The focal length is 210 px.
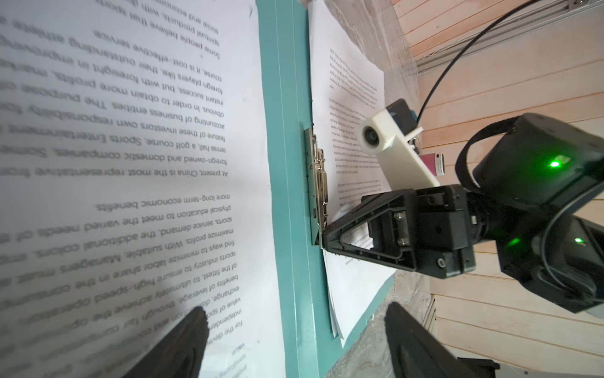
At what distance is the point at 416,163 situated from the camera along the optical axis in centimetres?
19.0

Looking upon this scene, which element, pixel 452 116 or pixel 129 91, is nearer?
pixel 129 91

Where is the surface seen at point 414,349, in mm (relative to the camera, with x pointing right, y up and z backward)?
(40, -48, -71)

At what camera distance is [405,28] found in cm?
58.5

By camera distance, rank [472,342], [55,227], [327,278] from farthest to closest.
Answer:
1. [472,342]
2. [327,278]
3. [55,227]

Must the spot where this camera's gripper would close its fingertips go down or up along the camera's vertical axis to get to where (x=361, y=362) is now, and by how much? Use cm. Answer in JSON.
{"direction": "down", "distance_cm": 13.8}

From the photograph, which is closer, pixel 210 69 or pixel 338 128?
pixel 210 69

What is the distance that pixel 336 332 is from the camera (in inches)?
8.10

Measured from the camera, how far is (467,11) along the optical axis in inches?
21.79

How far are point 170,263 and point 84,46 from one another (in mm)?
88

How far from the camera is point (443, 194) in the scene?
170 millimetres

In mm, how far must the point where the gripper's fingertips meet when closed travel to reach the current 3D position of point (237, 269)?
48

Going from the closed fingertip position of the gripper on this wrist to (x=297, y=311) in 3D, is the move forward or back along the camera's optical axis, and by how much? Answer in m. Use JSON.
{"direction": "forward", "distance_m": 0.071}

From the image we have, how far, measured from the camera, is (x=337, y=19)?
0.250m

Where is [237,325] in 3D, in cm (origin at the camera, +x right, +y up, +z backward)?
(-3.4, -7.2, -12.4)

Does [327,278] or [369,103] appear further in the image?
[369,103]

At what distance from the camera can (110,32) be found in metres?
0.087

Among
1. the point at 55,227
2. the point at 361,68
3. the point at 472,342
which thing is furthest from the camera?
the point at 472,342

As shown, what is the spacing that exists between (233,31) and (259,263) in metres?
0.140

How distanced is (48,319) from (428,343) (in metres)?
0.126

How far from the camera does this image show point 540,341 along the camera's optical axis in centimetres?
56.6

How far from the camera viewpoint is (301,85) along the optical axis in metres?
0.185

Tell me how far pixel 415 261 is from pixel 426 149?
2.272 feet

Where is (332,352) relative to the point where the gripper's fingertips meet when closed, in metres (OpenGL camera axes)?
(0.036, -0.088, -0.106)

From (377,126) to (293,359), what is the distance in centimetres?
19.0

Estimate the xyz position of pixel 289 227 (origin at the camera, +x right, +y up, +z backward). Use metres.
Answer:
(-0.005, -0.023, -0.164)

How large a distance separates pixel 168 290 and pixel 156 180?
0.048m
